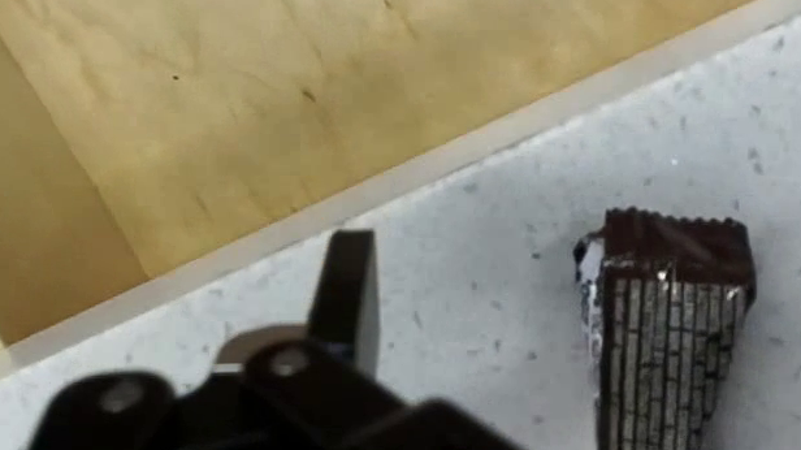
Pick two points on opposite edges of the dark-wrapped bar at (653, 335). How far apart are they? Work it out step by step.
Real size ≈ 2.9 cm
Opposite edges: (589, 343), (740, 326)
Size in pixels = √((740 − 589)² + (343 − 326)²) = 152 px
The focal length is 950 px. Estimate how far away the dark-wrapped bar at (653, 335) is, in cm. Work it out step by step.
Distance from the camera = focal length × real size / size in pixels = 950 × 2.9 / 152 = 18.1 cm
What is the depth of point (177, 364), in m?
0.232
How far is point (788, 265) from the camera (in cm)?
20.4
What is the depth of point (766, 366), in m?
0.211
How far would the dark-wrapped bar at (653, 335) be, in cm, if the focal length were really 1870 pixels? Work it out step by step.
Distance from the camera = focal length × real size / size in pixels = 1870 × 2.9 / 152 = 35.7 cm
